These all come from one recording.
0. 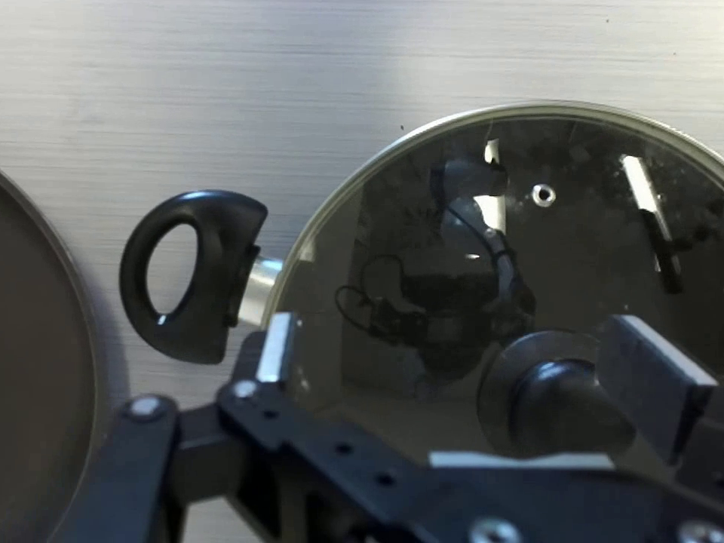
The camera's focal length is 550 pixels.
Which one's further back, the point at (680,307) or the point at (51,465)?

The point at (51,465)

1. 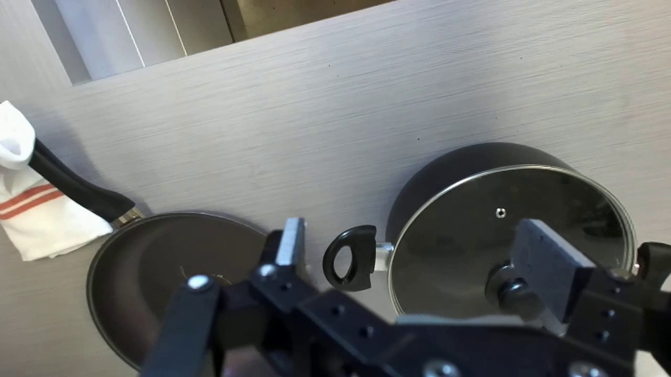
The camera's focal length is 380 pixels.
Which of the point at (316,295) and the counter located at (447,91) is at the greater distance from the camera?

The counter located at (447,91)

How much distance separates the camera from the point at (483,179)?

~365 mm

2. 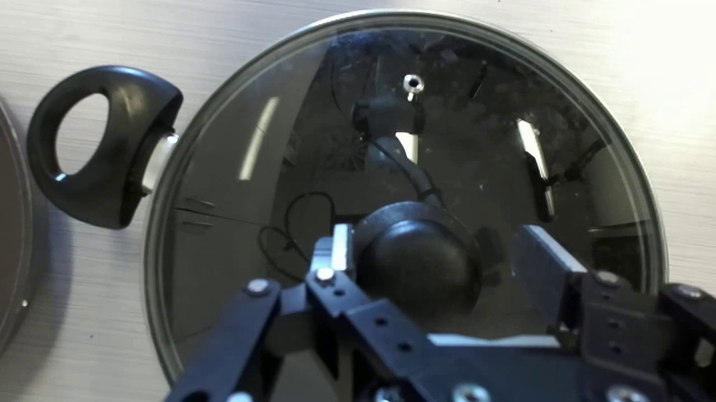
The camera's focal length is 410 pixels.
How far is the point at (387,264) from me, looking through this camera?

~158 mm

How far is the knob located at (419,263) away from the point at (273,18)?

~243 mm

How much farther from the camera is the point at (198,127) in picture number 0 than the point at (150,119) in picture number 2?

141 mm

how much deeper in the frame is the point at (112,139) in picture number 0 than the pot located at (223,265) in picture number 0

~97 mm

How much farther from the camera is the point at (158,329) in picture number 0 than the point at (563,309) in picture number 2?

116 mm

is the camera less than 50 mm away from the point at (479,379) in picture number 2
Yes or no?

No

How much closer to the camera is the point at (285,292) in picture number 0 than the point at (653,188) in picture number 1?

228 mm

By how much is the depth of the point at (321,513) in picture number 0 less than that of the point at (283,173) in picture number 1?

389 mm

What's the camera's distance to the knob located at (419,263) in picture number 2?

~157 mm

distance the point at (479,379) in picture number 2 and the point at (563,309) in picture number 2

~74 mm

